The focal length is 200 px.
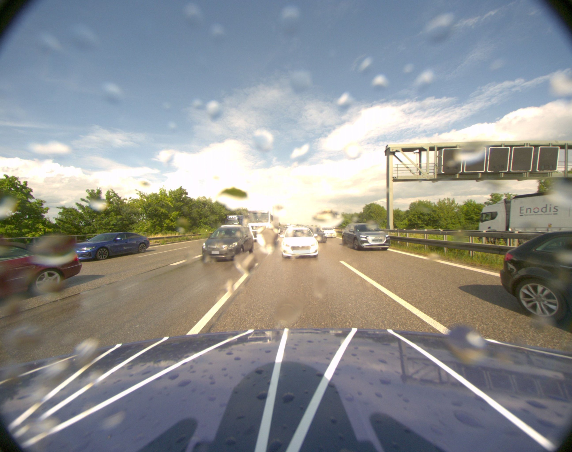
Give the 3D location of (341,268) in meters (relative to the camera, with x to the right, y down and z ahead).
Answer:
(2.05, 1.52, 7.55)

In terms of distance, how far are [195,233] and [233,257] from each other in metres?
30.2

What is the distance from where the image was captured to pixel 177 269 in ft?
27.4

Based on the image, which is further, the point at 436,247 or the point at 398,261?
the point at 436,247

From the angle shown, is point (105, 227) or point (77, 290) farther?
point (105, 227)

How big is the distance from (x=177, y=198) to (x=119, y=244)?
24574 mm

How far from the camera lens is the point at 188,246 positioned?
18.9 meters

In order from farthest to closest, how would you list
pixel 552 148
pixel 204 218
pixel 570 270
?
1. pixel 204 218
2. pixel 552 148
3. pixel 570 270

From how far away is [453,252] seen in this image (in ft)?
30.8

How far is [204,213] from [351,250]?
137 ft

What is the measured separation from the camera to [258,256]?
11293mm

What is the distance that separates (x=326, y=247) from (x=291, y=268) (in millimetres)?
7176

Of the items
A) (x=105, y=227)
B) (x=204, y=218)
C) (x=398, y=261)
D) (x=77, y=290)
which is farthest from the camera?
(x=204, y=218)

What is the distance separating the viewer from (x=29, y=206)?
54.4 ft

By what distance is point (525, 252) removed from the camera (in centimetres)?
335

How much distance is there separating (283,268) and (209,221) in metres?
41.4

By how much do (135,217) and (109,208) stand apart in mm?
2812

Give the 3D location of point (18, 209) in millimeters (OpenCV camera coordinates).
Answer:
(-20495, -1456, 15351)

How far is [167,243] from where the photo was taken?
878 inches

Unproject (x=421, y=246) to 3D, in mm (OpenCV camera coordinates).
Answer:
(6918, 949, 10339)

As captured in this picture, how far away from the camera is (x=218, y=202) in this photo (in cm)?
5596

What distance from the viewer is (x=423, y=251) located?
32.6 feet

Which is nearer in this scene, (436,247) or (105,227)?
(436,247)
